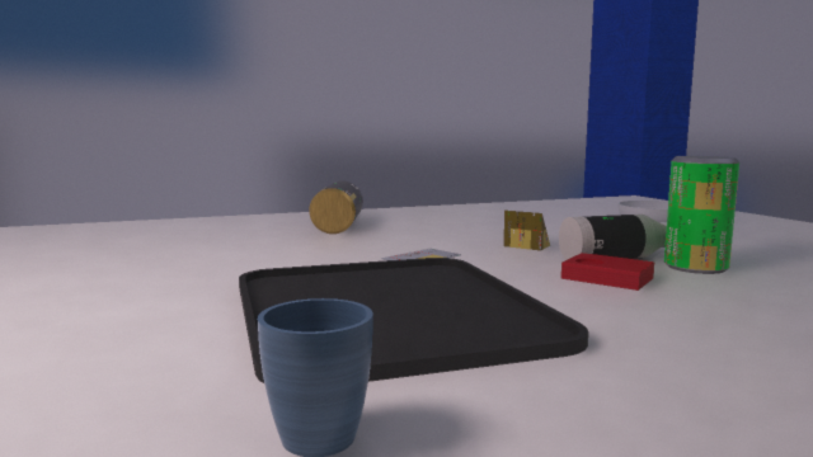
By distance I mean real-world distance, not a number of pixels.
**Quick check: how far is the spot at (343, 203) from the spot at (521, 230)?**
0.253 meters

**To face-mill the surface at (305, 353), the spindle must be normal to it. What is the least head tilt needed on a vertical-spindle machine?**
88°

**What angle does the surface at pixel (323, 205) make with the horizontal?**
90°

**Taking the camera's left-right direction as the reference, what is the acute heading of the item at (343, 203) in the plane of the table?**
89°

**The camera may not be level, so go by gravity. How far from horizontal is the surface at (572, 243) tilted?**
90°

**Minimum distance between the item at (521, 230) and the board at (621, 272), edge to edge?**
0.097 meters

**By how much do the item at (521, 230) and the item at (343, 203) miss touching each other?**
0.215 meters

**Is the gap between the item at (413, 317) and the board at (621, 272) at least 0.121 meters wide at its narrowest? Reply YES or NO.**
NO

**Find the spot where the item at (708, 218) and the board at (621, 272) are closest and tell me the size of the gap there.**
0.050 meters

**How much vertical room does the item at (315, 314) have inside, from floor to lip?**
0.059 meters

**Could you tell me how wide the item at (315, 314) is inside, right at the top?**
0.050 meters

